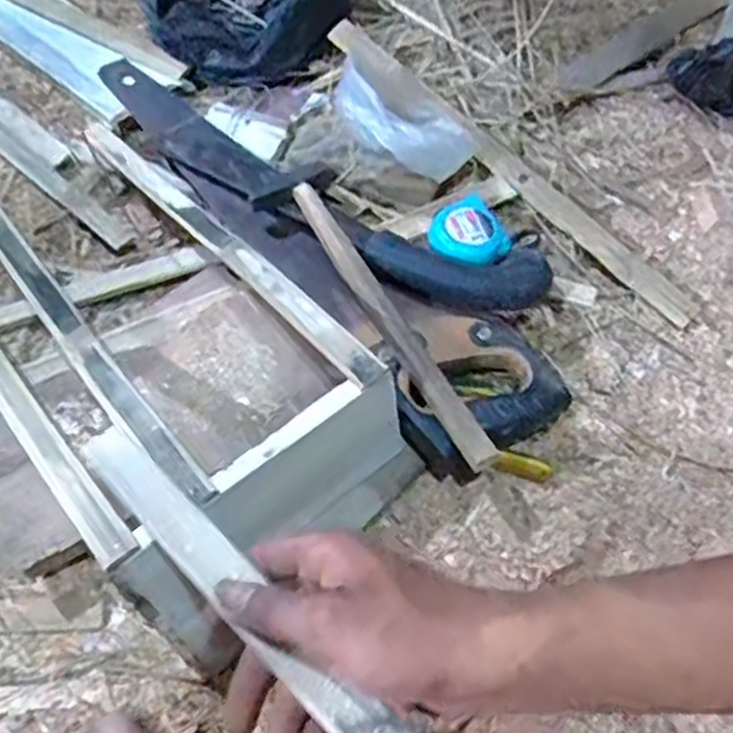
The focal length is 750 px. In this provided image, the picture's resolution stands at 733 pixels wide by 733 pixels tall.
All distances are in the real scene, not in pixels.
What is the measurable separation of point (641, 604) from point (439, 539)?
0.225 meters

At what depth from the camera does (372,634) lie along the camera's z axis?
296 millimetres

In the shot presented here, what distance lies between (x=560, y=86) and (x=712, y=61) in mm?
138

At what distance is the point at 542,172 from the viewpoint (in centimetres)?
67.3

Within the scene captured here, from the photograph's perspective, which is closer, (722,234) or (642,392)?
(642,392)

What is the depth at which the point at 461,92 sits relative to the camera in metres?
0.682

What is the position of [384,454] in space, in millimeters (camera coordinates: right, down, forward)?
(13, 62, 529)

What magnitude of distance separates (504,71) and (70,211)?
0.414 metres

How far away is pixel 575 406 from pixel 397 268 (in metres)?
0.171

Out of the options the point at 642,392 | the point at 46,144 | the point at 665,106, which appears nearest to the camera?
the point at 642,392

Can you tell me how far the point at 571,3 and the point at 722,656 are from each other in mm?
767

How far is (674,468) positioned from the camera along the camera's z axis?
0.568 metres

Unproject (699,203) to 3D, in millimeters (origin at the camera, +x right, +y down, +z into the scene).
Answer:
(303, -148, 681)

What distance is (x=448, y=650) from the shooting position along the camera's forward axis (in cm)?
29.5

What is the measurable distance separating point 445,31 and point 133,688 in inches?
24.66

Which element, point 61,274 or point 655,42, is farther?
point 655,42

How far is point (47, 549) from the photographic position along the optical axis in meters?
0.457

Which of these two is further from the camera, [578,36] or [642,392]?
[578,36]

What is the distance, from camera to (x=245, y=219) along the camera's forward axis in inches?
24.05

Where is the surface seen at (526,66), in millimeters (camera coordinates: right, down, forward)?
(155, -292, 727)

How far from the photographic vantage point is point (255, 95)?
690 millimetres

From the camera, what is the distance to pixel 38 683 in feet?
1.521

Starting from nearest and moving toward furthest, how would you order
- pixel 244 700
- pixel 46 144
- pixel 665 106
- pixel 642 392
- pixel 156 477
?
1. pixel 244 700
2. pixel 156 477
3. pixel 642 392
4. pixel 46 144
5. pixel 665 106
